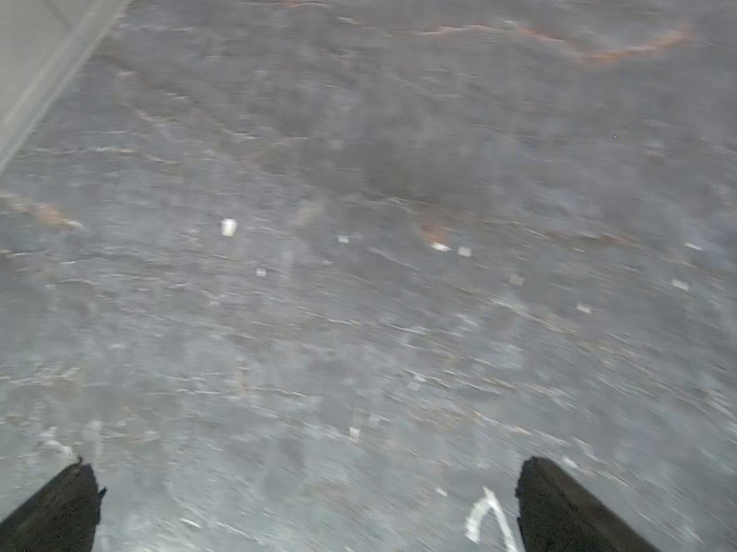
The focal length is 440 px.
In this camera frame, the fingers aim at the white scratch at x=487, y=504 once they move down.
